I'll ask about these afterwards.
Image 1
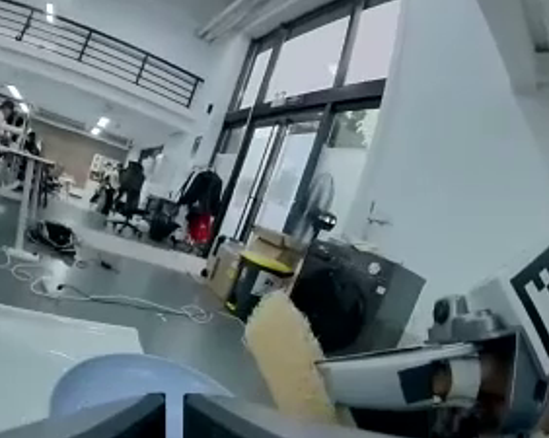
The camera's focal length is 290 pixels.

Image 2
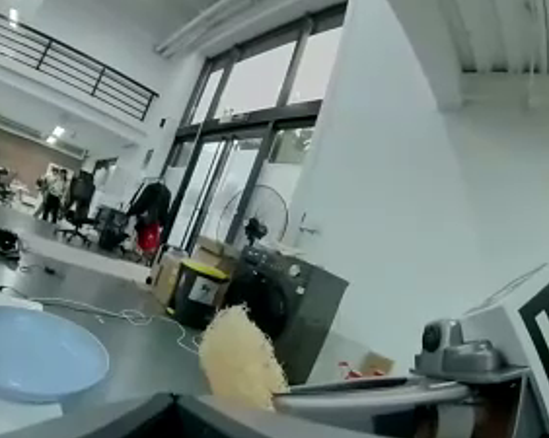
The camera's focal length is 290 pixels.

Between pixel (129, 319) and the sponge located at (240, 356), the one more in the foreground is the sponge located at (240, 356).
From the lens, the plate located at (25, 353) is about 1 ft away.
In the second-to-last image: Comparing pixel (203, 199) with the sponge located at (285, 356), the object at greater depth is pixel (203, 199).
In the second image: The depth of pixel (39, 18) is 12 ft.
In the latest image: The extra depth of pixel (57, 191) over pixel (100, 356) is 11 ft.
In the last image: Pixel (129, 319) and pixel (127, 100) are 16 ft apart.
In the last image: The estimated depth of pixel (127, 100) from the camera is 17 ft.
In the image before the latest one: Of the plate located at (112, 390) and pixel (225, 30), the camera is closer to the plate located at (112, 390).
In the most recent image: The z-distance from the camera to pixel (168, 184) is 16 ft.
